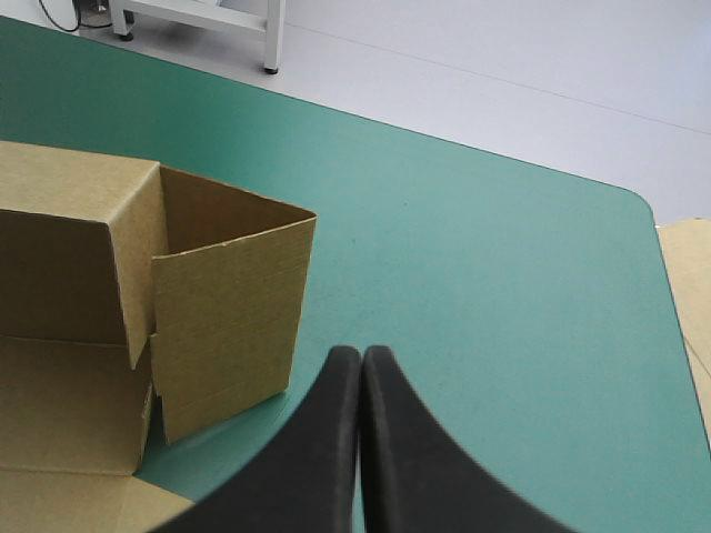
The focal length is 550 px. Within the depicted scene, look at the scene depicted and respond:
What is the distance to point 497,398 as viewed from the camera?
18.81 inches

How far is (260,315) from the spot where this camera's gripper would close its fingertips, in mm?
252

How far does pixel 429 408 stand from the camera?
0.460 meters

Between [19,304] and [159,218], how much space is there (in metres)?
0.124

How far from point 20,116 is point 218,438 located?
16.77 inches

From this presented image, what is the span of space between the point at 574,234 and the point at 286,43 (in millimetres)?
1588

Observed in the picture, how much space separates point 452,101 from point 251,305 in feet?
5.598

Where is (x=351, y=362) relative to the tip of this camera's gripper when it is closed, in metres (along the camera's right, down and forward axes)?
(-0.002, -0.008, -0.014)

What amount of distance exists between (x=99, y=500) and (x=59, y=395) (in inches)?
3.24

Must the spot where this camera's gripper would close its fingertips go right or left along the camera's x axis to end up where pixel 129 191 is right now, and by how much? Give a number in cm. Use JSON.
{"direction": "left", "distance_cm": 12.9}

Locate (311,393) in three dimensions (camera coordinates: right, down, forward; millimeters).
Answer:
(-7, 27, 96)

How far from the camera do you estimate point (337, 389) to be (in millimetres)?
97

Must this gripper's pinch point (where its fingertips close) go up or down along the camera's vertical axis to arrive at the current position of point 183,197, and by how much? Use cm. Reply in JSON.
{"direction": "up", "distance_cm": 6.1}

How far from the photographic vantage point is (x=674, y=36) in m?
2.631

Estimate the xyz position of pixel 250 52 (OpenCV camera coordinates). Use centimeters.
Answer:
(-36.1, -65.4, 191.7)

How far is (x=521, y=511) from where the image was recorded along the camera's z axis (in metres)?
0.064

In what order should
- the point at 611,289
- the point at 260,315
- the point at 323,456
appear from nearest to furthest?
the point at 323,456 → the point at 260,315 → the point at 611,289

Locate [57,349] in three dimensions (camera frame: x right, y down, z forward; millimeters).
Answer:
(-227, 83, 424)

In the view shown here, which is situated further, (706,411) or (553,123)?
(553,123)

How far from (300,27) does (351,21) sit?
225 mm

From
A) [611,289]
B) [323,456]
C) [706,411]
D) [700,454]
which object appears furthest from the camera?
[706,411]

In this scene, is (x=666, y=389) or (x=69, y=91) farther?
(x=69, y=91)

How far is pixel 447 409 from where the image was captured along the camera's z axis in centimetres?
46.2

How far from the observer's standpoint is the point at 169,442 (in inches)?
15.88

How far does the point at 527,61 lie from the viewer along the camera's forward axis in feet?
7.235

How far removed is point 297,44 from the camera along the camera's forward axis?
198.2cm

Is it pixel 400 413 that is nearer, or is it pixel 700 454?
pixel 400 413
